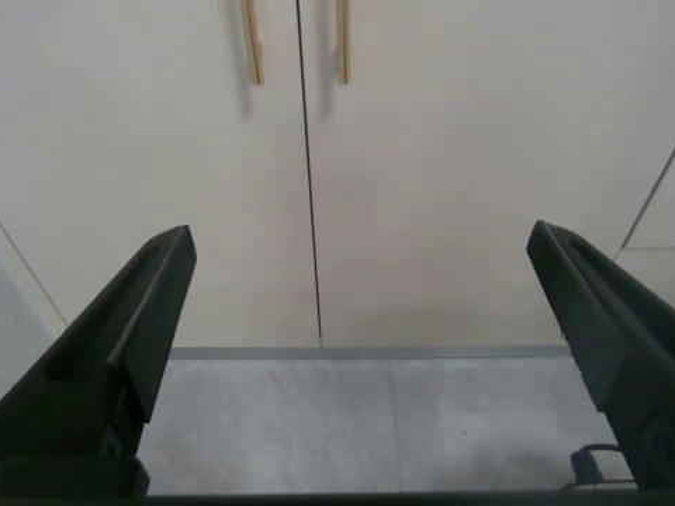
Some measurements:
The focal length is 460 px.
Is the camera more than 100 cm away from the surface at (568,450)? No.
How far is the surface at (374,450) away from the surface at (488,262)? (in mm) 338 mm.
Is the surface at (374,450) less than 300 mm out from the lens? No.
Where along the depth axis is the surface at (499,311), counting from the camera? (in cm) 68.1 cm.
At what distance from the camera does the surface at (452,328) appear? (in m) 0.706 m.
